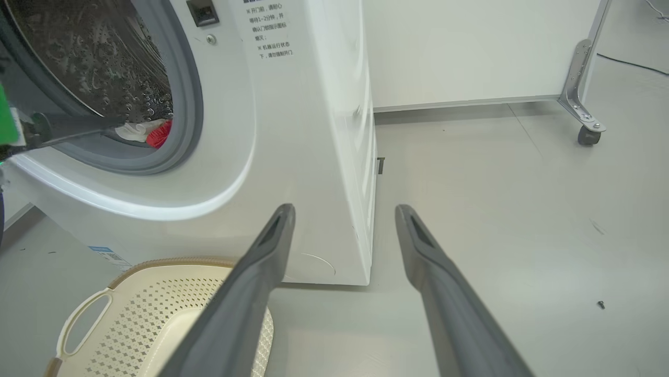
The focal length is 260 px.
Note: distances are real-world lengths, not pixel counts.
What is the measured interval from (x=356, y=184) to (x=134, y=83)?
1.690 feet

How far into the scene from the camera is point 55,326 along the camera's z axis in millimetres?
507

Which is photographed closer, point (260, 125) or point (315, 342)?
point (260, 125)

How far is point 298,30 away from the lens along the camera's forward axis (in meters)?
0.179

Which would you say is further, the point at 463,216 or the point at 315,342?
the point at 463,216

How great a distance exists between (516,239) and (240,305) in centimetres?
56.3

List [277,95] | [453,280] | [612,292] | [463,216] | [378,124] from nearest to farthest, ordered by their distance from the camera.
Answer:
[453,280], [277,95], [612,292], [463,216], [378,124]

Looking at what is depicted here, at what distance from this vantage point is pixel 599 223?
471mm

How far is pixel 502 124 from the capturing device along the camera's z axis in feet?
2.483

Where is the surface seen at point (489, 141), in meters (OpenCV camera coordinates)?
(0.431, -0.126, 0.707)

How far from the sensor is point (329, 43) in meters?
0.209

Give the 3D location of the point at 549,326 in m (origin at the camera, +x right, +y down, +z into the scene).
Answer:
(0.318, 0.205, 0.366)

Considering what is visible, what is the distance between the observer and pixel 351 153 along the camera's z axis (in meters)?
0.301

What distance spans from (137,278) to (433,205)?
0.575m

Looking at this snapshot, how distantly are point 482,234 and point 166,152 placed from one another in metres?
0.540

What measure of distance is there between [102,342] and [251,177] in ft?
1.171

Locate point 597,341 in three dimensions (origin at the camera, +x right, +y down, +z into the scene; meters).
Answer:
(0.372, 0.216, 0.340)

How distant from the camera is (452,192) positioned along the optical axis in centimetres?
59.1

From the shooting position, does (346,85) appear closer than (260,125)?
No

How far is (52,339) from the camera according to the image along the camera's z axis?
19.18 inches

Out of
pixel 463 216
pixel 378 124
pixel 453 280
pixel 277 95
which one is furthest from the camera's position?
pixel 378 124

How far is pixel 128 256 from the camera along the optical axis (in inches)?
18.71

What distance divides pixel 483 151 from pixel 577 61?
1.013ft
